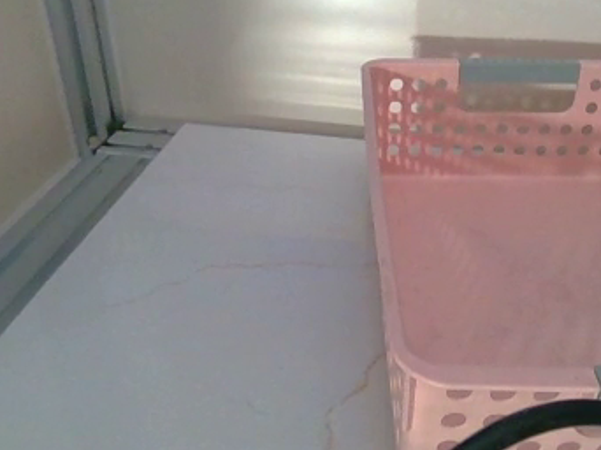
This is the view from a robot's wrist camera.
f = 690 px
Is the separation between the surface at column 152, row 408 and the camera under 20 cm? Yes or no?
No
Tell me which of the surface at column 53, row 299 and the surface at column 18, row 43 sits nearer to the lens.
surface at column 53, row 299
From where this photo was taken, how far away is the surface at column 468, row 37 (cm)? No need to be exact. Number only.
52
